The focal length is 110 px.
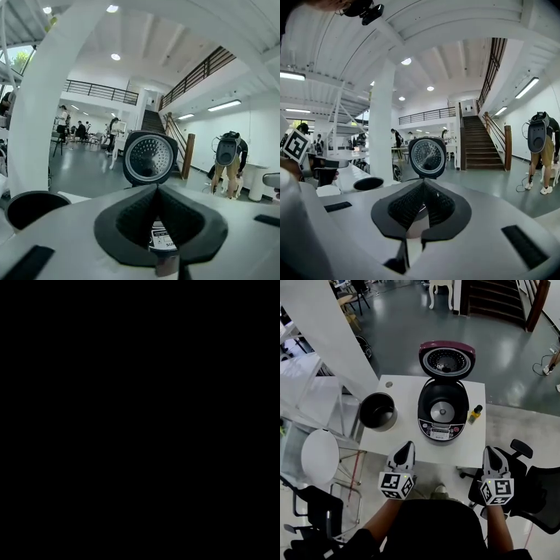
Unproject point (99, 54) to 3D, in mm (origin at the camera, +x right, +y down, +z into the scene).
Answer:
(-2384, -4650, 4965)

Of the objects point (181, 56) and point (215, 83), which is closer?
point (215, 83)

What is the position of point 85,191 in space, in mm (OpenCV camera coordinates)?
(-901, 832, 1645)

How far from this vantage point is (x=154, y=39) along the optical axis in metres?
3.941

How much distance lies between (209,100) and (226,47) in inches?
88.22

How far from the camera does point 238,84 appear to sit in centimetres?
163.4

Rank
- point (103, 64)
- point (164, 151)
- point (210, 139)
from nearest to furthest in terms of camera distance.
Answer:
point (164, 151), point (210, 139), point (103, 64)

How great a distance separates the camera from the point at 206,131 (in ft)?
11.872

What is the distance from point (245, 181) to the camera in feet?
6.132

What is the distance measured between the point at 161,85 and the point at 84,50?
4982mm

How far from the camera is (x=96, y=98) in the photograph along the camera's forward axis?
18.652 ft

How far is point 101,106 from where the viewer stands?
5.739m

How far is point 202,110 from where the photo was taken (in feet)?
13.000

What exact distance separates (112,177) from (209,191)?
218.6 centimetres

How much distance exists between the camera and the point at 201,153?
12.283 ft

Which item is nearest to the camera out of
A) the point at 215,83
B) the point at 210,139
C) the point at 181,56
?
the point at 215,83

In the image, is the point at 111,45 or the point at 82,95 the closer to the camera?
the point at 111,45

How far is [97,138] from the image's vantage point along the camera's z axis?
531.3 cm

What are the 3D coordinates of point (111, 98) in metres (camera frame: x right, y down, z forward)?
(-1.655, -2.326, 5.871)

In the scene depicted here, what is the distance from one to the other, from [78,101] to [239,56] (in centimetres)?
668.4

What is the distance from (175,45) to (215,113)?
3762 millimetres

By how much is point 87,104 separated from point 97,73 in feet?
6.071
